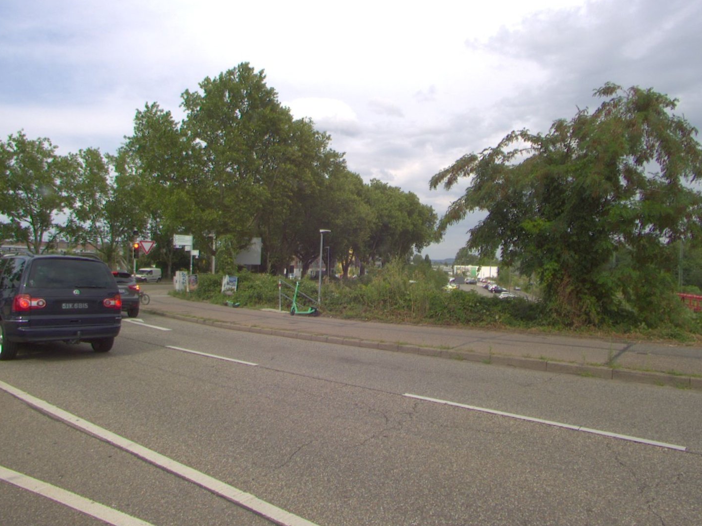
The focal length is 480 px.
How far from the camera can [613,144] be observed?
872cm

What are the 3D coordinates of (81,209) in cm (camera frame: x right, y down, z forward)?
(-3361, -636, 5999)

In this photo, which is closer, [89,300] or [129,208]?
[89,300]

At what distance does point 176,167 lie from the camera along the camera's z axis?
42873 millimetres

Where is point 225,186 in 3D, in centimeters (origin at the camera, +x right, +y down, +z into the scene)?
(-1385, -817, 5328)

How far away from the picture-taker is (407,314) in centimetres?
1494

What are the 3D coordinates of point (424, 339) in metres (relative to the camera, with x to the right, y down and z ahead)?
(1.60, 1.63, 10.65)

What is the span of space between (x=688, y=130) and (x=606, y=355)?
4478 mm

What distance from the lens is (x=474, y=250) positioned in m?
13.8

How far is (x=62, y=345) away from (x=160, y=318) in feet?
22.9

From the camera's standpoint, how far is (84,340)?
8811 millimetres

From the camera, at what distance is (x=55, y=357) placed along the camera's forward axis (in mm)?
8111

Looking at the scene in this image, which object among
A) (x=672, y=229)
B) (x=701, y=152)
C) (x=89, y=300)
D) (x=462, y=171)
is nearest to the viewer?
(x=89, y=300)

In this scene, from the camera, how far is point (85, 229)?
65559mm

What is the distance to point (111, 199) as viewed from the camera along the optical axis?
64865 mm

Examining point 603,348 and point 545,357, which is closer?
point 545,357

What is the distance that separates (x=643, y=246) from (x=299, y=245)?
2231 inches

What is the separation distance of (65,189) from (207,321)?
4816 centimetres

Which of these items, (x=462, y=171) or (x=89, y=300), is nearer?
(x=89, y=300)

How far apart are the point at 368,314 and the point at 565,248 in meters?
6.08

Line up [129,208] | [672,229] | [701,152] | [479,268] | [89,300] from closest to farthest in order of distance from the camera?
[89,300], [701,152], [672,229], [479,268], [129,208]

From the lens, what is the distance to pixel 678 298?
11.2m

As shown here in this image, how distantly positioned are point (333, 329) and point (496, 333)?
4.13 meters
